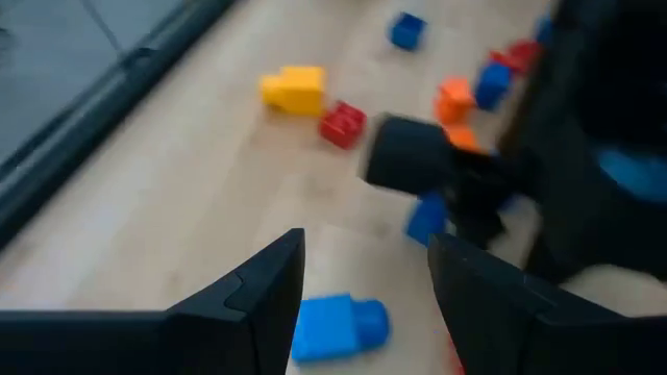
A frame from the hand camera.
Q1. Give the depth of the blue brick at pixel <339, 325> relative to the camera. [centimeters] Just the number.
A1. 19.1

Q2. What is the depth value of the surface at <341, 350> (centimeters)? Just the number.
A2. 18.9

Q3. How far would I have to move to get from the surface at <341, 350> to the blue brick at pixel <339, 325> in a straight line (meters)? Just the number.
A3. 0.013

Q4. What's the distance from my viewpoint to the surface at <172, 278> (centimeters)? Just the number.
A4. 23.0

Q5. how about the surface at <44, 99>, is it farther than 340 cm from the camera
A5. Nope

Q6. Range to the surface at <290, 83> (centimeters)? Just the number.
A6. 29.8

